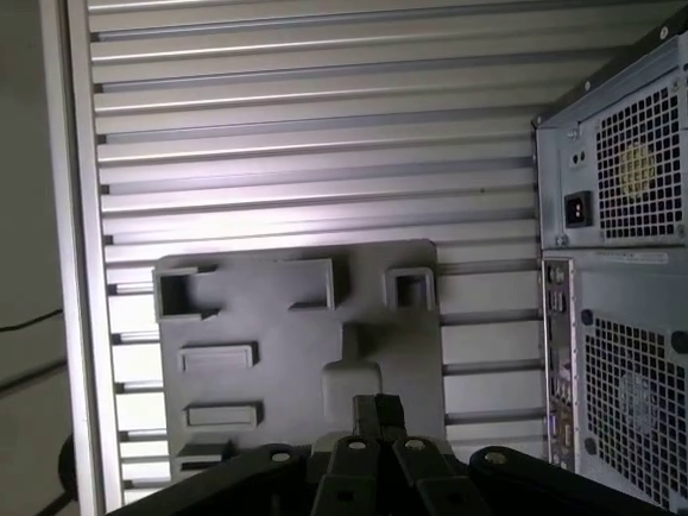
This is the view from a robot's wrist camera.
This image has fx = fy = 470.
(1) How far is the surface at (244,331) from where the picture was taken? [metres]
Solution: I'd estimate 0.360 m.
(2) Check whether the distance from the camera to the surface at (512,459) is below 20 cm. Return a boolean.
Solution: True
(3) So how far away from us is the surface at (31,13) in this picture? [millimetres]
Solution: Maybe 1156 mm.
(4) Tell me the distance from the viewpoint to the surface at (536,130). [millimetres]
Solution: It's about 353 mm away.
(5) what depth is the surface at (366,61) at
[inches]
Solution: Around 14.3 in.
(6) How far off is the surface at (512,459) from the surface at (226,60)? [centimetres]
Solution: Just about 35.1 cm.
